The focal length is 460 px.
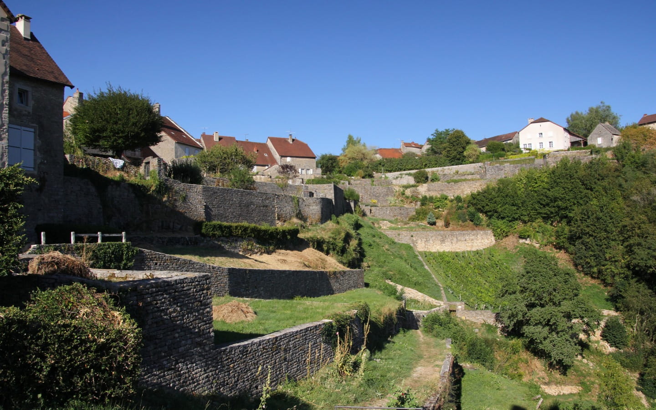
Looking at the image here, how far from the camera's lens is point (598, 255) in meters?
28.0

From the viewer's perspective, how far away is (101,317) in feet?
19.2

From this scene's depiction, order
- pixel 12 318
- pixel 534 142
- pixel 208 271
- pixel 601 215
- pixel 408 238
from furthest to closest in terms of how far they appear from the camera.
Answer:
pixel 534 142 → pixel 408 238 → pixel 601 215 → pixel 208 271 → pixel 12 318

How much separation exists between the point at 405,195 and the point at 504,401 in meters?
27.0

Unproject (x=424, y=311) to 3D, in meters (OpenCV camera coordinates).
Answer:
(4.97, 5.49, 23.64)

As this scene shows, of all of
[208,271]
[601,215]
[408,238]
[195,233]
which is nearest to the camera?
[208,271]

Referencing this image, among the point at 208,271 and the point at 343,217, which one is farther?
the point at 343,217

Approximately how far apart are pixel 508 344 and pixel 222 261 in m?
14.3

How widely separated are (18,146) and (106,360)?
1072cm

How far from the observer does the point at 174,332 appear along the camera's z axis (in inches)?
284

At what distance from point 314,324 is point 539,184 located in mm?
29474

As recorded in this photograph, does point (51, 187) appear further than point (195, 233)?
No

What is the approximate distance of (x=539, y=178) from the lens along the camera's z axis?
118 ft

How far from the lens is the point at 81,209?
614 inches

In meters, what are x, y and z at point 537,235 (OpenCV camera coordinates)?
(15.06, 2.21, 32.91)

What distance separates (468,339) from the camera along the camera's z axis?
21.6 metres

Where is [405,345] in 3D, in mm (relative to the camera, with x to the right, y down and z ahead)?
(2973, 5362, 17547)

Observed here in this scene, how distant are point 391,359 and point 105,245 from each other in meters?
9.28

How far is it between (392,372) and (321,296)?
699cm

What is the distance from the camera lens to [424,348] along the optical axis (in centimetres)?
1850

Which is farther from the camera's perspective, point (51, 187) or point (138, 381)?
point (51, 187)

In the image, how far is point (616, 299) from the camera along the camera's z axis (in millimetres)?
26047

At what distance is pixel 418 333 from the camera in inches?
845
